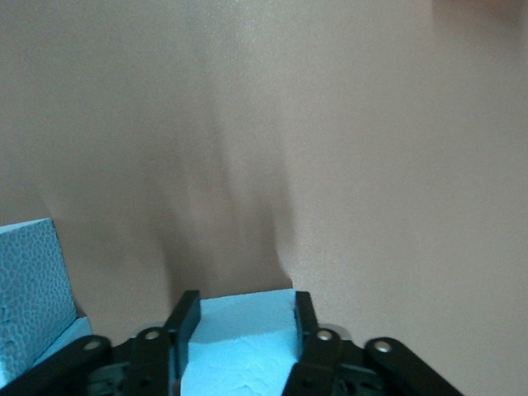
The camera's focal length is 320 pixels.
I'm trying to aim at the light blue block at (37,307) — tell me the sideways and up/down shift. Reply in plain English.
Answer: To center the light blue block at (37,307) on the tool axis, the gripper moves 97 millimetres to the left and 14 millimetres up.
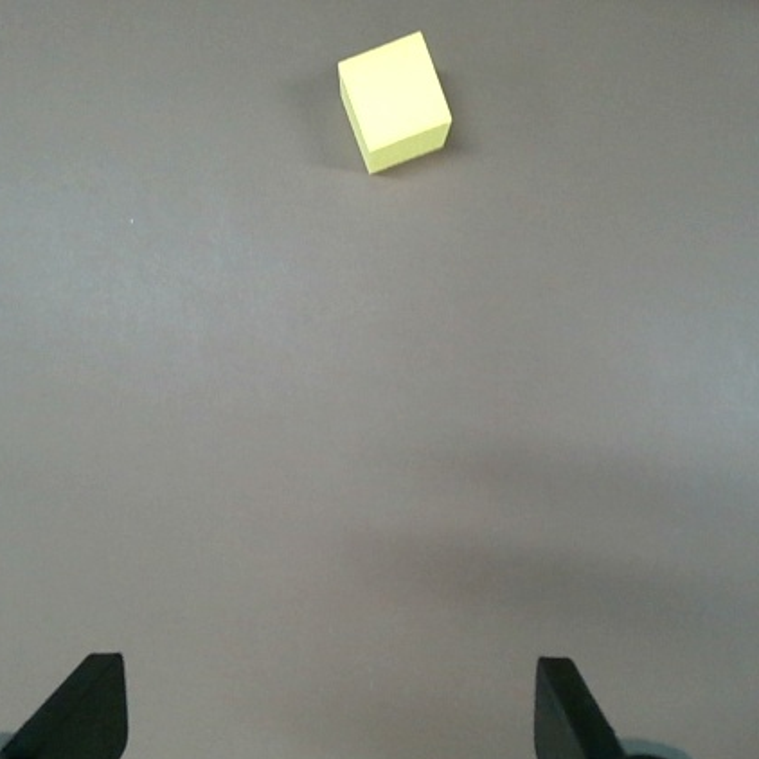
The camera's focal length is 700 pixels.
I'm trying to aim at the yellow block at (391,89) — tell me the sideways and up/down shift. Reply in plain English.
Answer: To center the yellow block at (391,89) on the tool axis, the gripper moves 21 millimetres to the right and 273 millimetres up.
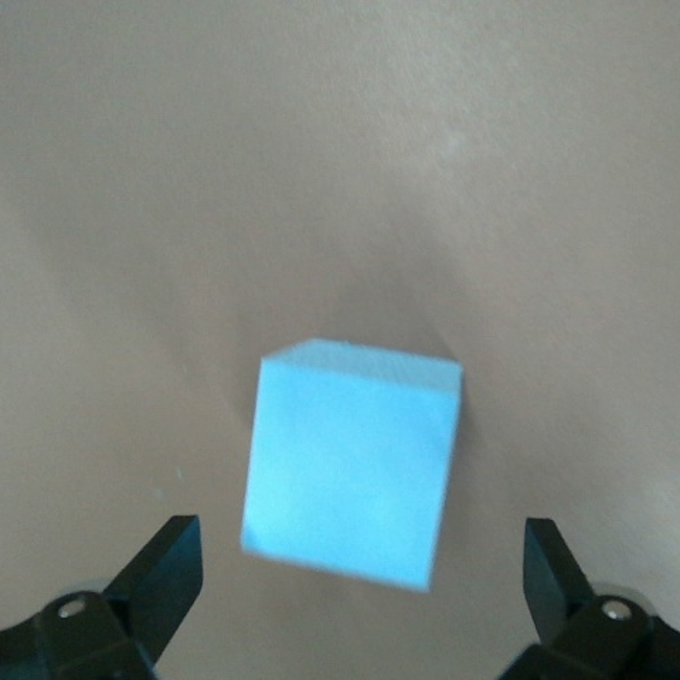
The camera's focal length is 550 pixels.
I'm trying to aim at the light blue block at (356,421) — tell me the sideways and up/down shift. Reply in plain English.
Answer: To center the light blue block at (356,421) on the tool axis, the gripper moves 2 millimetres to the left and 40 millimetres up.
